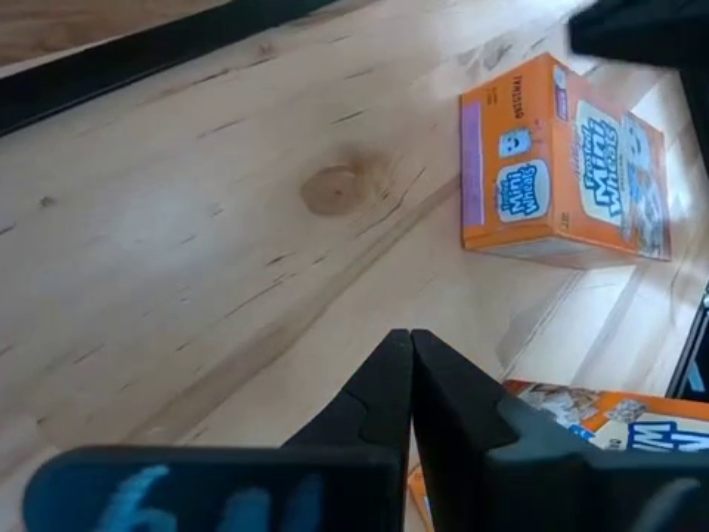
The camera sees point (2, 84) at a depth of 11.0 centimetres.
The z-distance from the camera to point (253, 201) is 14.6 centimetres.
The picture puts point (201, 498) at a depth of 3.6 centimetres.
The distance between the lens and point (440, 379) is 7.9 centimetres.
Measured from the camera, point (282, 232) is 15.1 centimetres away.
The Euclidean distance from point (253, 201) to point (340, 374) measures 6.3 centimetres.
